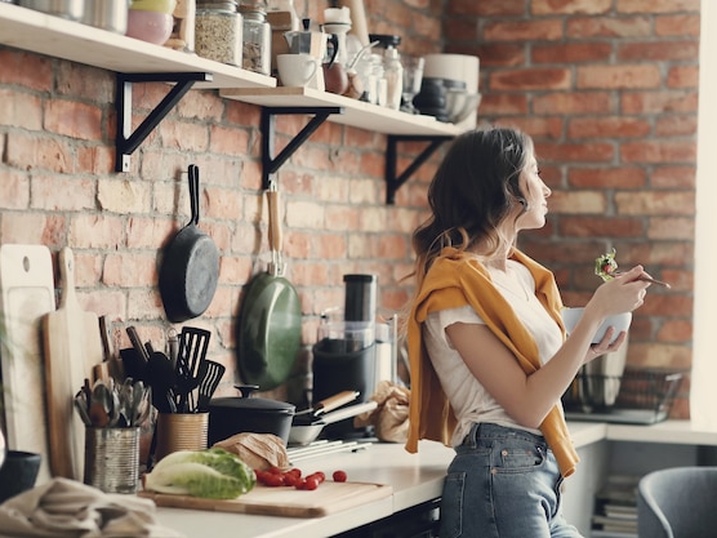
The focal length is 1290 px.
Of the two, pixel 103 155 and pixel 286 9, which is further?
pixel 286 9

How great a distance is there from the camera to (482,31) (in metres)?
4.21

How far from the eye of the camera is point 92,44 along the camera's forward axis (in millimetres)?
2251

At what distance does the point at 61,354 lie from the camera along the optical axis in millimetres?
2351

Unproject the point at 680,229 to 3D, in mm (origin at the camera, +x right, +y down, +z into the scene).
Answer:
(992, -123, 3977)

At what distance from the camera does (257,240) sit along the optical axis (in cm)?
318

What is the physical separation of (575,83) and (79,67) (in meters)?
2.01

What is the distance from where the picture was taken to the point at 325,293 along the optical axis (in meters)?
3.53

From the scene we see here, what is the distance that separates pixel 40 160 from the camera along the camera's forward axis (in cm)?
243

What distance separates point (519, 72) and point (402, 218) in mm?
634

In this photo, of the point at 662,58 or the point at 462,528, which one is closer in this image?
the point at 462,528

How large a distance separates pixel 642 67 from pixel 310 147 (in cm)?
122

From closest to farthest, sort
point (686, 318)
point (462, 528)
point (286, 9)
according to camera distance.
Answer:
point (462, 528) < point (286, 9) < point (686, 318)

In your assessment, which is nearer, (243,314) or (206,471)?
(206,471)

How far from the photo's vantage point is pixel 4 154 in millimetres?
2339

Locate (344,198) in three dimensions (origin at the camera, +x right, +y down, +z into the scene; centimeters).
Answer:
(-4, -20, 363)

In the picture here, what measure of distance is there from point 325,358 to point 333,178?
0.58 m

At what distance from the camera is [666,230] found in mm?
3992

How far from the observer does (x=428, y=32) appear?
414cm

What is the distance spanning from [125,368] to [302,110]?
0.87 m

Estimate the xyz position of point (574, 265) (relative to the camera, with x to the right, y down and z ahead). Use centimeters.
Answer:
(69, -1, 410)

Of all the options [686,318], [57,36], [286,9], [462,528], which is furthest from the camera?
[686,318]

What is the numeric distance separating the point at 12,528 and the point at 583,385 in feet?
7.46
